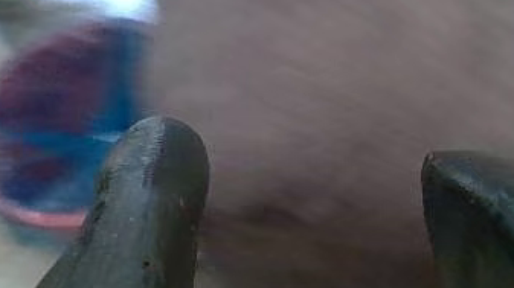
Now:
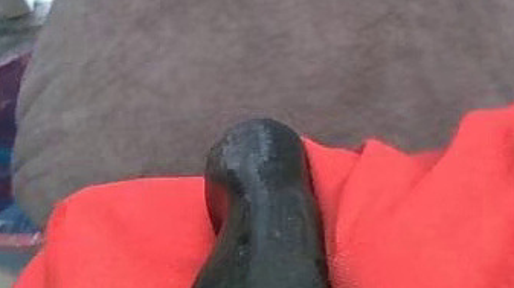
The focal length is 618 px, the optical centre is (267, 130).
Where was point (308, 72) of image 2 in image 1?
[434, 48]
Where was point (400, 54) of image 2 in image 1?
[507, 30]
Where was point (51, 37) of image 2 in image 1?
[176, 19]
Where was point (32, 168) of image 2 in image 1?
hidden
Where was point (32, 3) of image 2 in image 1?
out of view
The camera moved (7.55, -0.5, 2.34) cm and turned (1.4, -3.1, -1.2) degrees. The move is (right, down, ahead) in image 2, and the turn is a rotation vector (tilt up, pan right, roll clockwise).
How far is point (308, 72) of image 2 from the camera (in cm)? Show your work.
Match in image 1: (434, 48)
Lens distortion: small
Corrected for the turn = (434, 48) rotated by (-1.4, 3.1, 1.2) degrees = (471, 66)
Shift in x = 471 − 308 = 163 px
Pixels from centre = 471 − 267 = 204 px
Depth = (focal length × move right − pixels from centre × move ahead) ÷ shift = (618 × 7.55 − 204 × 2.34) ÷ 163 = (4665.9 − 477.36) ÷ 163 = 4188.54 ÷ 163 = 25.7 cm
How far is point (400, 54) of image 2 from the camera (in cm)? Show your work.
Match in image 1: (507, 30)
Lens distortion: small
Corrected for the turn = (507, 30) rotated by (-1.4, 3.1, 1.2) degrees = (547, 49)
Shift in x = 547 − 400 = 147 px
Pixels from centre = 547 − 267 = 280 px
Depth = (focal length × move right − pixels from centre × move ahead) ÷ shift = (618 × 7.55 − 280 × 2.34) ÷ 147 = (4665.9 − 655.2) ÷ 147 = 4010.7 ÷ 147 = 27.3 cm
